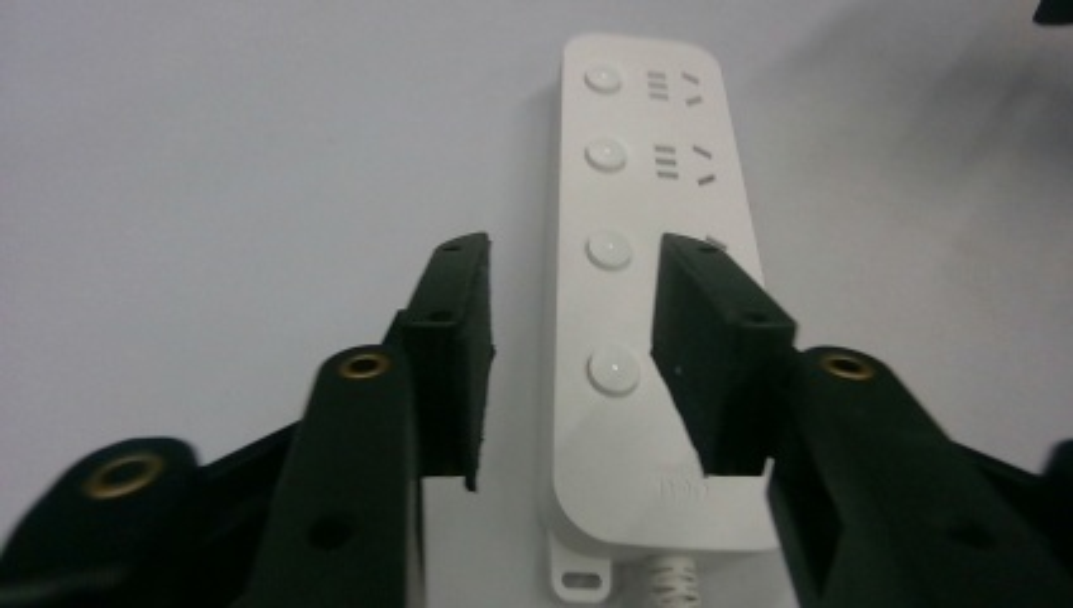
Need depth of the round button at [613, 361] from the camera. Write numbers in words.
sixteen centimetres
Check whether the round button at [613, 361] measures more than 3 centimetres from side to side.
no
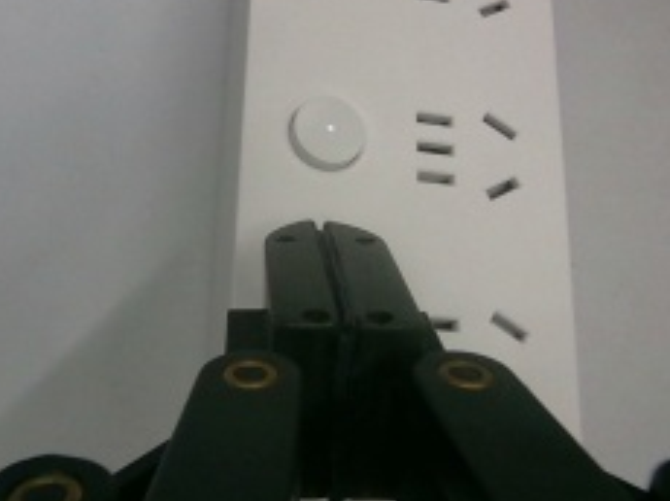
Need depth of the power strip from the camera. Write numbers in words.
thirteen centimetres
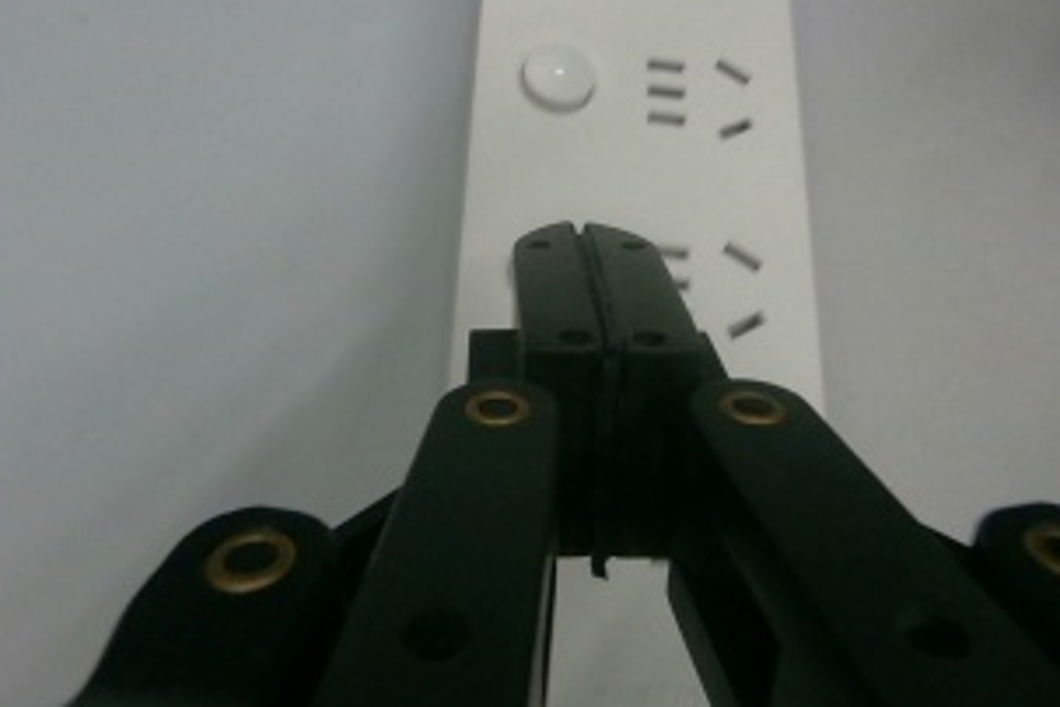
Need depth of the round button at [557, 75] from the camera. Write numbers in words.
fifteen centimetres
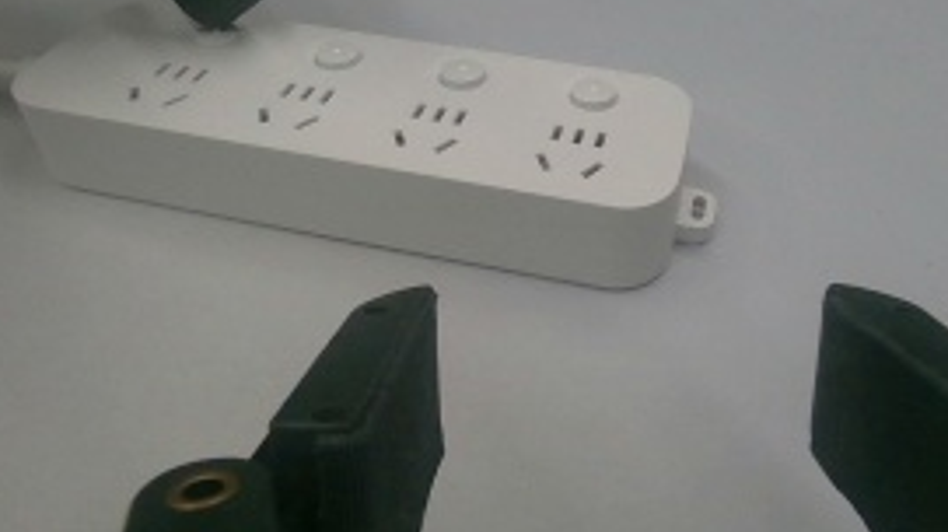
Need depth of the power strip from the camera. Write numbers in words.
twenty-one centimetres
